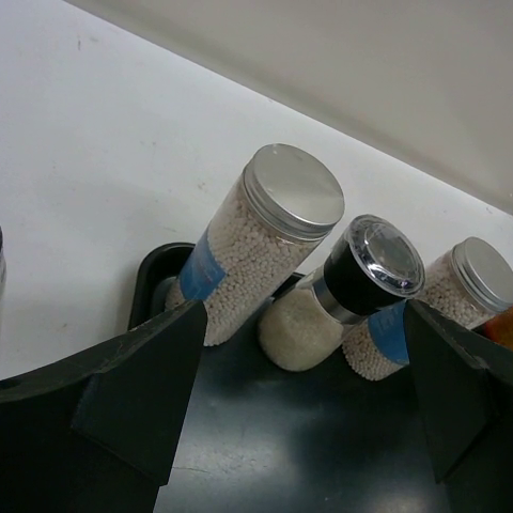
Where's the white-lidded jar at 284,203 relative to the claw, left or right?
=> left
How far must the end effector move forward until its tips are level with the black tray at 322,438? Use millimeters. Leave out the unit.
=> 15
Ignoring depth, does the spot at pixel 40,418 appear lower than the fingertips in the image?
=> yes
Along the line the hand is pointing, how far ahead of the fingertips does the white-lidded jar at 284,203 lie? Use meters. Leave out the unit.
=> 0.071
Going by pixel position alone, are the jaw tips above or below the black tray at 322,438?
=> above
